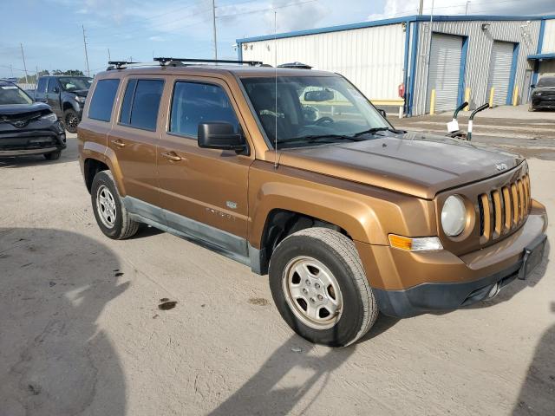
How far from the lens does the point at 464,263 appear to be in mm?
2594

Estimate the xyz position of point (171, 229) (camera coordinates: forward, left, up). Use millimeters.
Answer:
(4375, 1023, -205)

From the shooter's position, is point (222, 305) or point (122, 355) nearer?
point (122, 355)

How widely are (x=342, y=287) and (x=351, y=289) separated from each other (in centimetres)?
7

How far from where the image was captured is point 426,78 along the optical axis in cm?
2158

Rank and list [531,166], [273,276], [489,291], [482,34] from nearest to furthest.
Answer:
[489,291]
[273,276]
[531,166]
[482,34]

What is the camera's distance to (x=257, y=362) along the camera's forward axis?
2994 millimetres

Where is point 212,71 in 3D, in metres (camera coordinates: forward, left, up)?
(3.81, 0.54, 1.14)

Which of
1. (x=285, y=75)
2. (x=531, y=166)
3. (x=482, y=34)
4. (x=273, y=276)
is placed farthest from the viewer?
(x=482, y=34)

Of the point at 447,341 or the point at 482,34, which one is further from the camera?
the point at 482,34

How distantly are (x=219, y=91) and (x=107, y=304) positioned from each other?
200 centimetres

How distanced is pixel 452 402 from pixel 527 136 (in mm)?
12932

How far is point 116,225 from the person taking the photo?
203 inches

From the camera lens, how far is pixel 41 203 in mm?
7086

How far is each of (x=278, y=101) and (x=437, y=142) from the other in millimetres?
1336

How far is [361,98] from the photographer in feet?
14.8

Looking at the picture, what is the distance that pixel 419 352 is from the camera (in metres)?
3.09

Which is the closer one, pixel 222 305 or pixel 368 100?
pixel 222 305

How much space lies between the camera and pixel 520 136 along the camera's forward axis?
1338 centimetres

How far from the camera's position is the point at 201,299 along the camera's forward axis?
3.88 meters

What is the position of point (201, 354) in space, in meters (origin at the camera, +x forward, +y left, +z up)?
(3.11, 0.52, -1.00)

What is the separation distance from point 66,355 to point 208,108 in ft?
7.07

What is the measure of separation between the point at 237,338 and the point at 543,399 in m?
1.94
